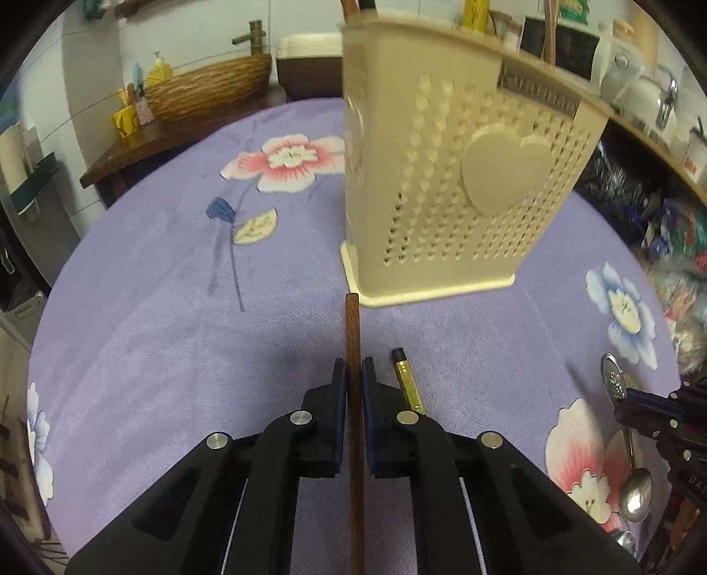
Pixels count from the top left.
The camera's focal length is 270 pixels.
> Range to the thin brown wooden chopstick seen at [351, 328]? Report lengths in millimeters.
About 144 mm.
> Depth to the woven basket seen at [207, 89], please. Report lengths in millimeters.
About 425 mm.
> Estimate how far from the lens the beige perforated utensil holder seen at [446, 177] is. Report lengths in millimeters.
About 104 mm.
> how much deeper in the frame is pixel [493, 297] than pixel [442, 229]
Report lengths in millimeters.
About 49 mm.
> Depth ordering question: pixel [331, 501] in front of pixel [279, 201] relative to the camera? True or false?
True.
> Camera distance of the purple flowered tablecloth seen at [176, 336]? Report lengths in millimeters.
About 149 mm.
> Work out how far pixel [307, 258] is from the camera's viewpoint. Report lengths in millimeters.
About 194 mm.
